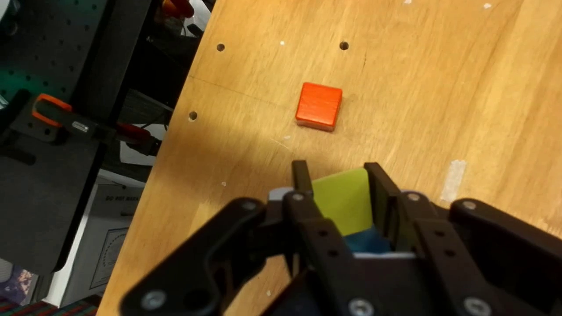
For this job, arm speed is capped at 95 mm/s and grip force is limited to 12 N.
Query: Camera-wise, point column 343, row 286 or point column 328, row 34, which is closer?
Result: Point column 343, row 286
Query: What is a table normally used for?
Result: Putting things on or working at
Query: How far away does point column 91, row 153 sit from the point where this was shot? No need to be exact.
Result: 376 mm
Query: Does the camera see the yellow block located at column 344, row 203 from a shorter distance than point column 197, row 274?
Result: No
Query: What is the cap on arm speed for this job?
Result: 95 mm/s
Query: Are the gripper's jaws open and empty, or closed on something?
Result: They are closed on a yellow-green block.
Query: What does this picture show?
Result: A black gripper holds a yellow-green block above a wooden tabletop, where a red-orange block also sits, with dark equipment off to the left.
